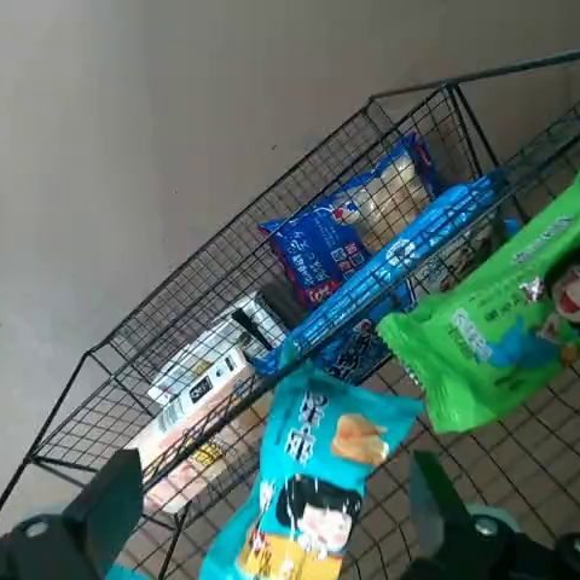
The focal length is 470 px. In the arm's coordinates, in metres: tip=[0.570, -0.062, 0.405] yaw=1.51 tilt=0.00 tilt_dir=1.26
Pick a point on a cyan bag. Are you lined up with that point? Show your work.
Cyan bag: pixel (303, 483)
Where the gripper would land: (280, 447)
Offset right in the image ≈ 0.008 m
Offset up in the image ≈ -0.013 m
Image right, in the arm's axes = (cos(yaw), sin(yaw)) = (cos(1.51), sin(1.51)) = (0.061, 0.998)
Image up, in the arm's axes = (-sin(yaw), cos(yaw)) = (-0.998, 0.061)
Move = offset right · image right + offset up · image up = 0.008 · (0.061, 0.998) + (-0.013) · (-0.998, 0.061) = (0.013, 0.007) m
Goal = tip + move = (0.570, -0.062) + (0.013, 0.007) = (0.583, -0.055) m
Distance to move = √(0.013² + 0.007²) = 0.015 m
Lined up (within 0.02 m)? 0.015 < 0.02, so yes
